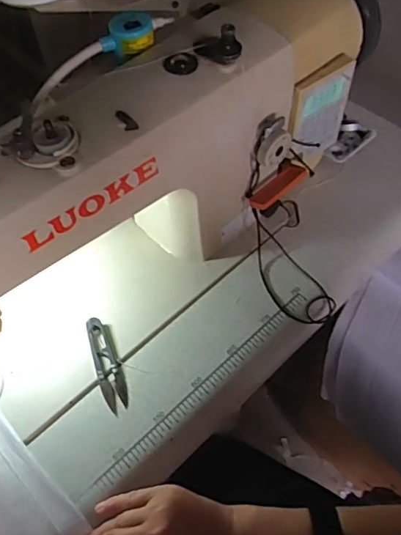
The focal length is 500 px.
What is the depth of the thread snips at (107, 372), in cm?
51.9
